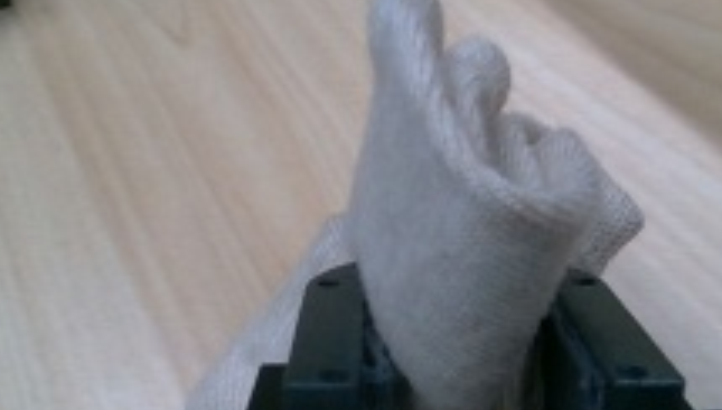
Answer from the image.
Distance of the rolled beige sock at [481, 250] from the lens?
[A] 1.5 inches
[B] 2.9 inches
[B]
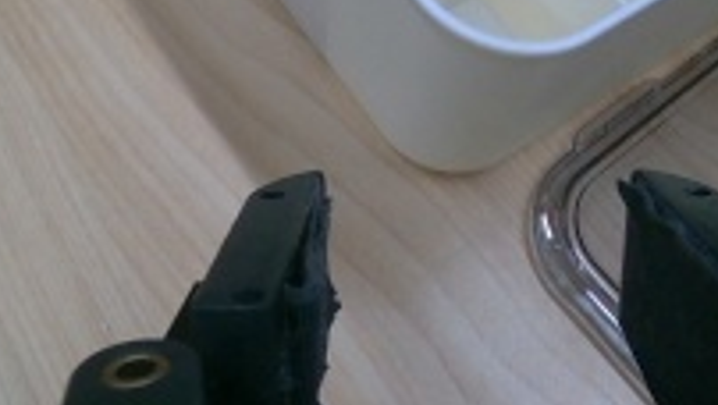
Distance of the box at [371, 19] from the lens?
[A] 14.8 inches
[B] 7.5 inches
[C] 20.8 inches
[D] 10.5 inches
[B]
